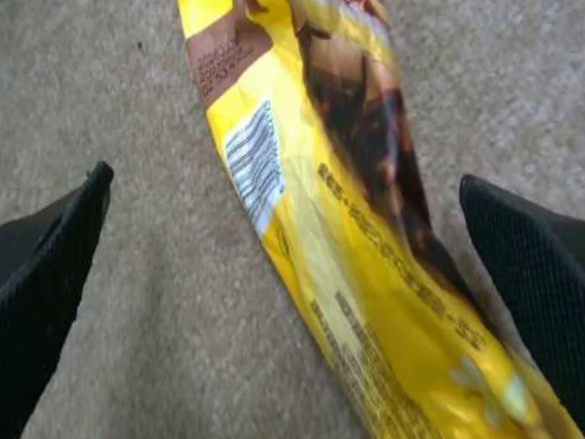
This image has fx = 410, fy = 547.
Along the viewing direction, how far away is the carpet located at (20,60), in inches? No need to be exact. The camera is separated from the carpet located at (20,60) by 7 in.
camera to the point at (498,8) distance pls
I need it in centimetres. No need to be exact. The camera sees the point at (498,8) at a depth of 15 cm.
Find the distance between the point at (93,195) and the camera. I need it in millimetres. In this image, the depth of the point at (93,195) is roughly 107 mm.
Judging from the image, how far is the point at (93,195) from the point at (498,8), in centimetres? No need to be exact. Straight-line distance, the point at (93,195) to the point at (498,8): 14 cm.
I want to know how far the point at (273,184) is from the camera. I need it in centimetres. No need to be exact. From the viewpoint of this photo, the point at (273,184) is 13 cm away.
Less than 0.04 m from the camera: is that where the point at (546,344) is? No
